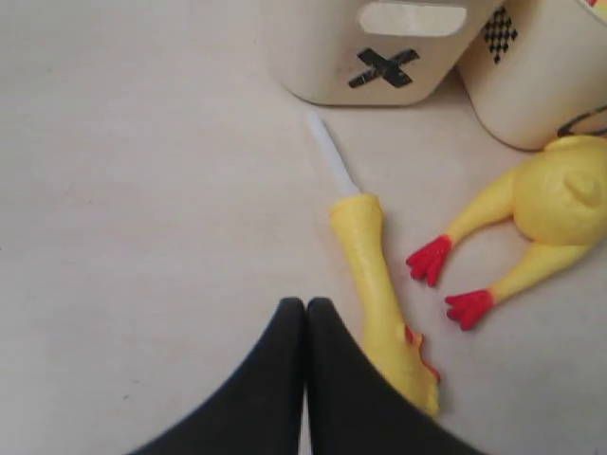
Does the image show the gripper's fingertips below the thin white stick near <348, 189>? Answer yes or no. Yes.
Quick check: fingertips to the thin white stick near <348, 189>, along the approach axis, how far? 25.1 cm.
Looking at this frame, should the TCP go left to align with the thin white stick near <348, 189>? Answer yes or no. No.
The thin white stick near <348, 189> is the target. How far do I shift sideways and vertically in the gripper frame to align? Right 3.5 cm, down 4.5 cm.
